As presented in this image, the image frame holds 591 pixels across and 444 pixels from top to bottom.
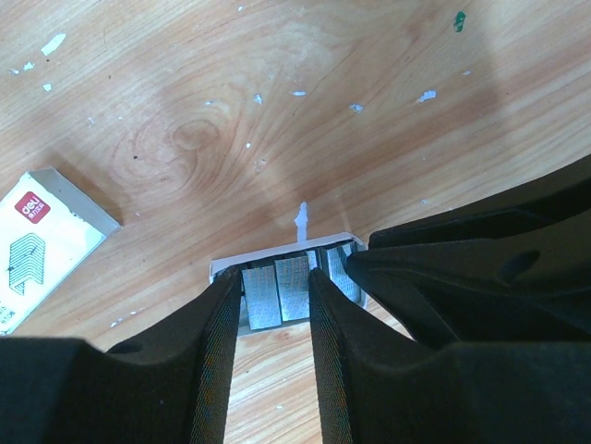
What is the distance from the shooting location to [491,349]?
3.5 centimetres

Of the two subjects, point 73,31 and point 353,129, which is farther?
point 353,129

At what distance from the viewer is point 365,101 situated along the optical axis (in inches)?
5.62

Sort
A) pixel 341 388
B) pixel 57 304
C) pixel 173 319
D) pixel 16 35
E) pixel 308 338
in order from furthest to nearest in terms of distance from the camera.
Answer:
pixel 308 338
pixel 57 304
pixel 16 35
pixel 173 319
pixel 341 388

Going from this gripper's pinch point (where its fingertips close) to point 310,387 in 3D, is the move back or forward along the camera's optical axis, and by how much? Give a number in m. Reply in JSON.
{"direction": "forward", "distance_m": 0.039}

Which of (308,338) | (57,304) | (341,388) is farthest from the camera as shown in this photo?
(308,338)

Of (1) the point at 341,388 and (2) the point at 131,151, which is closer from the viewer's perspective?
(1) the point at 341,388

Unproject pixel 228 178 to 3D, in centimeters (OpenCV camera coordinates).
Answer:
(-2.5, -1.6, 14.5)

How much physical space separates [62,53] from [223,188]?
2.62 inches

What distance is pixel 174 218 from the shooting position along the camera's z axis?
147mm

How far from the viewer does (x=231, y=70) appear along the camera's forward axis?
132mm

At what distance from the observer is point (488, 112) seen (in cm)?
15.2

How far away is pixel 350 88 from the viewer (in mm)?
140

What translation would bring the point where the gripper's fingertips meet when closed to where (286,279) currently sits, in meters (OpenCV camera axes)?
(0.005, 0.002, 0.002)

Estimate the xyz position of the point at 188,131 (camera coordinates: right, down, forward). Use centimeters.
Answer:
(-3.7, -3.1, 13.6)

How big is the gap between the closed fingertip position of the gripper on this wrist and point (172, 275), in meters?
0.041

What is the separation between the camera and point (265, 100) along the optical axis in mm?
137

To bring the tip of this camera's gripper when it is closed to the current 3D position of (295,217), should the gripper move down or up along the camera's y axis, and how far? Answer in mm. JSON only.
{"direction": "up", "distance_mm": 22}

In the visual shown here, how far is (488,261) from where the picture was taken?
0.283ft

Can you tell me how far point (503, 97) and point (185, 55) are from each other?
115 millimetres

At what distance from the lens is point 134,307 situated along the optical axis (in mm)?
157

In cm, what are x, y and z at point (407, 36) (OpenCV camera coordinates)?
(3.8, -6.3, 13.7)

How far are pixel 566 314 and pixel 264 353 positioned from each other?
0.130 m

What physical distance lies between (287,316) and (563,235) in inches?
4.06

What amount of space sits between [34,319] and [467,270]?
15.8 cm

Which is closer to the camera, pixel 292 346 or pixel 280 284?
pixel 280 284

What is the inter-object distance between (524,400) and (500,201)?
8.9 centimetres
